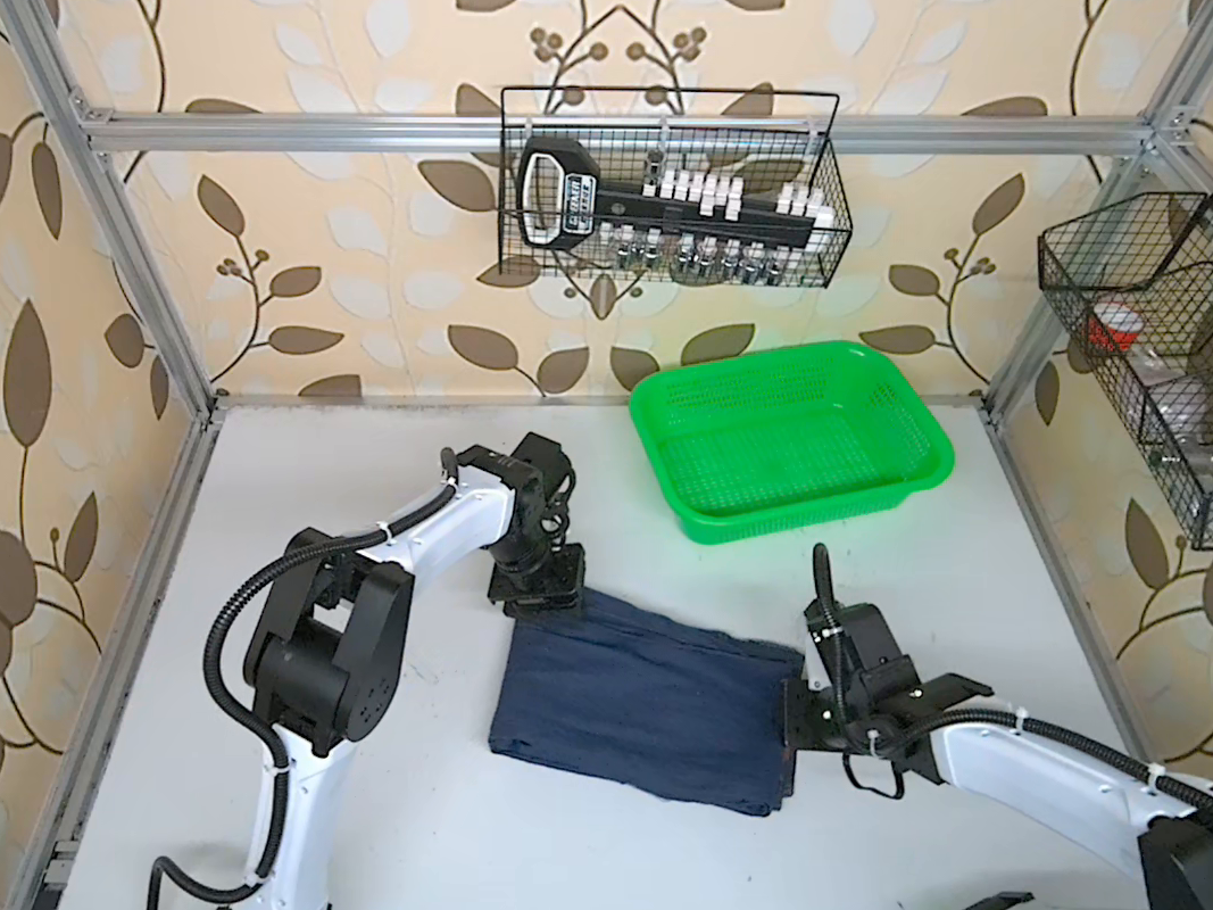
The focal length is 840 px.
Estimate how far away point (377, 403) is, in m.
1.24
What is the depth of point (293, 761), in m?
0.59
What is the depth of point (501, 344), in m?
1.19
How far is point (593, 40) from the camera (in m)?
0.87
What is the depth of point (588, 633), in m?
0.95
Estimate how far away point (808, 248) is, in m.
0.87
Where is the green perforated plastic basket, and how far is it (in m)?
(747, 444), 1.174 m
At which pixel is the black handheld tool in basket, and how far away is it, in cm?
(562, 201), 86.7 cm
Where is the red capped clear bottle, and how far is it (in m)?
(1115, 327), 0.823 m
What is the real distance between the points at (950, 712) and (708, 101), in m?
0.66
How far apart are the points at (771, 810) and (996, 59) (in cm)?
81.4
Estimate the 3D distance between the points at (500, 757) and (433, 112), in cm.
70.6
